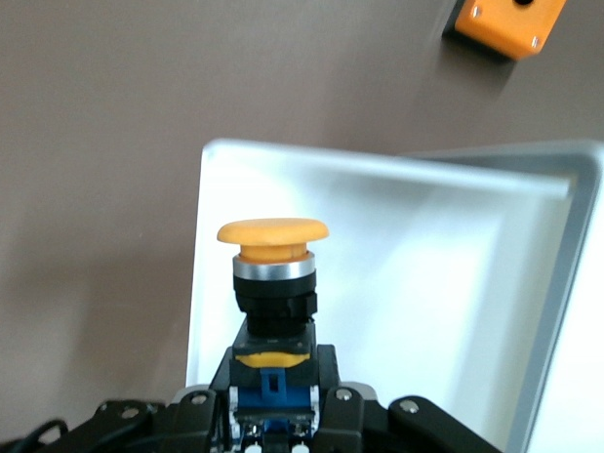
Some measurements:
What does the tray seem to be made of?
The tray looks like it is made of smooth plastic.

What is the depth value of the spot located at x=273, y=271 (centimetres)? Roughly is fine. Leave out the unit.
13

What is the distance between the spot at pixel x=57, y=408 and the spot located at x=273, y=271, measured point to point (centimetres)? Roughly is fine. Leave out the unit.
50

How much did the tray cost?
The photo doesn't show the tray's price, so I can't tell.

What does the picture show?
A black gripper is at a yellow-orange mushroom-shaped button part with a black body, with a white tray behind it and part of an orange box on a brownish-grey surface.

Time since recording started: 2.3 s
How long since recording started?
2.3 s

